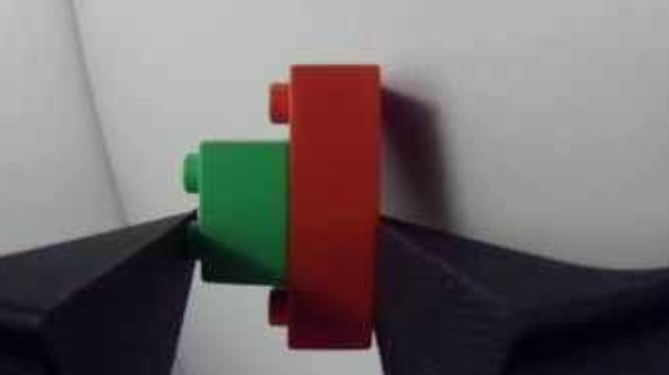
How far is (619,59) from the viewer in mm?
68

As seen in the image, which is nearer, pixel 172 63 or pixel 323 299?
pixel 323 299

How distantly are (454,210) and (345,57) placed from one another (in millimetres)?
52

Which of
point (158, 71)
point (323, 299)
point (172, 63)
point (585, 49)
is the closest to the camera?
point (585, 49)

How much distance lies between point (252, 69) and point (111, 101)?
1.165 feet

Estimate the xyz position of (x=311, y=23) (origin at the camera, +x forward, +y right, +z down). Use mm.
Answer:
(132, -6, -49)

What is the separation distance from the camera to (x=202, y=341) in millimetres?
467

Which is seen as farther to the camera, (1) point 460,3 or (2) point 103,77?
(2) point 103,77

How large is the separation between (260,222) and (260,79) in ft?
0.30

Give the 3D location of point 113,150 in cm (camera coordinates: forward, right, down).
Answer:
(54.3, -28.4, -4.1)

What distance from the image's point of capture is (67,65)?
21.73 inches

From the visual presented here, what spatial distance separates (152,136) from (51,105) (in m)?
0.34

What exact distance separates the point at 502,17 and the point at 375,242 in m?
0.05

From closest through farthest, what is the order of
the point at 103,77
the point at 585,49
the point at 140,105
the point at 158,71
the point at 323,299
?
the point at 585,49
the point at 323,299
the point at 158,71
the point at 140,105
the point at 103,77

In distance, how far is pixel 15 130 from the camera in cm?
52.3

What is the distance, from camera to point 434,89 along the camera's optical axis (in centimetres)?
10.5

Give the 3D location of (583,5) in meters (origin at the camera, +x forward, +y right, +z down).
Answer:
(0.069, 0.046, -0.030)

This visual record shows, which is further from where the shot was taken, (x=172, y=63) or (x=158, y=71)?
(x=158, y=71)

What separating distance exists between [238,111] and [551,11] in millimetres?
146

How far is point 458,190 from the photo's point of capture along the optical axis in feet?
0.36

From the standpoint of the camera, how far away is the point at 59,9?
1.716 ft

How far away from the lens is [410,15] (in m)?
0.10

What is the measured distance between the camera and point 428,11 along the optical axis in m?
0.10
